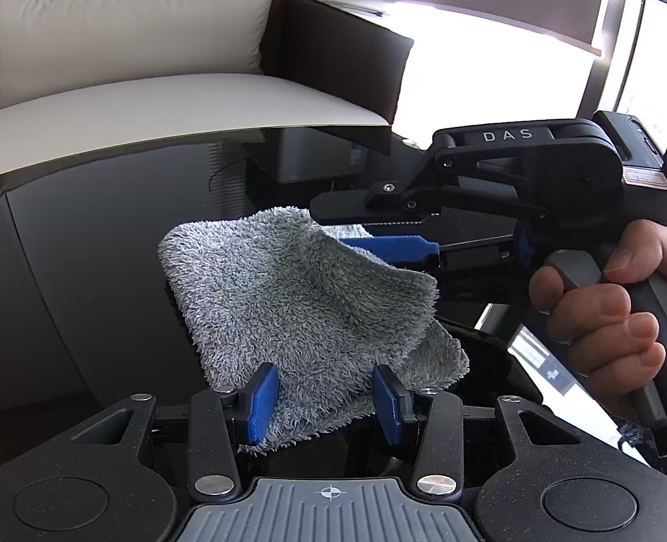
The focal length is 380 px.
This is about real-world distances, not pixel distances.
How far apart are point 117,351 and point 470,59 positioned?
4.634 ft

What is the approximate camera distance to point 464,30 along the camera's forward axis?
111.6 cm

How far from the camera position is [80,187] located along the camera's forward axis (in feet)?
0.976

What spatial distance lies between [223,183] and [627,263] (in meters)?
0.315

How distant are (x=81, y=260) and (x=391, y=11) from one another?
1.617m

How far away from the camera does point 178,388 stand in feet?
0.538

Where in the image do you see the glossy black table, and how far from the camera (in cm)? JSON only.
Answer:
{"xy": [91, 260], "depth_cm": 22.4}

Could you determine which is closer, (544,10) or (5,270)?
(5,270)

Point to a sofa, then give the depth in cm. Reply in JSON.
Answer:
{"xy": [142, 98], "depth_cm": 69.3}

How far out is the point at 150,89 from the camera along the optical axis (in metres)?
0.760

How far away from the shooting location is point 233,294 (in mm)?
197

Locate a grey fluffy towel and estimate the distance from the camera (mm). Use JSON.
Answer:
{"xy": [294, 296], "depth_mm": 199}

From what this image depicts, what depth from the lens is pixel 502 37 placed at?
1004 mm

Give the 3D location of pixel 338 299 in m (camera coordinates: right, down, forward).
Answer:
(0.003, 0.015, 0.192)

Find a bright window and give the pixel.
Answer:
(521, 48)

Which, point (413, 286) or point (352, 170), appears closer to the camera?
point (413, 286)

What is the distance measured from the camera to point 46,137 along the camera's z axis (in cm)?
49.7

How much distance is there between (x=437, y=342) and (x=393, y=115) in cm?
74.9

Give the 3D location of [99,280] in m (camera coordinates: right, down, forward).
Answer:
(-0.151, 0.005, 0.211)

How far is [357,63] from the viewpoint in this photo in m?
0.850

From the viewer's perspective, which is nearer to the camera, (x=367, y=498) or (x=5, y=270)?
(x=367, y=498)
